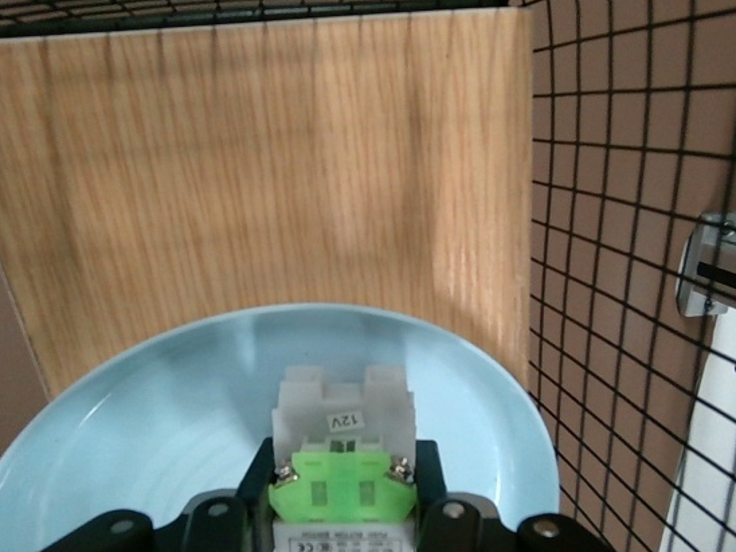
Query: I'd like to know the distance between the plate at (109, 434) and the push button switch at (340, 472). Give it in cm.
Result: Estimated: 7 cm.
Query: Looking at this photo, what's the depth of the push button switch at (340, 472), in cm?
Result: Its depth is about 13 cm.
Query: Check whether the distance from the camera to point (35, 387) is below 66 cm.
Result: yes
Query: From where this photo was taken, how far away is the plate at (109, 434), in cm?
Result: Estimated at 15 cm.
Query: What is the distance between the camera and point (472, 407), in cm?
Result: Roughly 17 cm.
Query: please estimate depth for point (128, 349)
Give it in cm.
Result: Estimated at 14 cm.
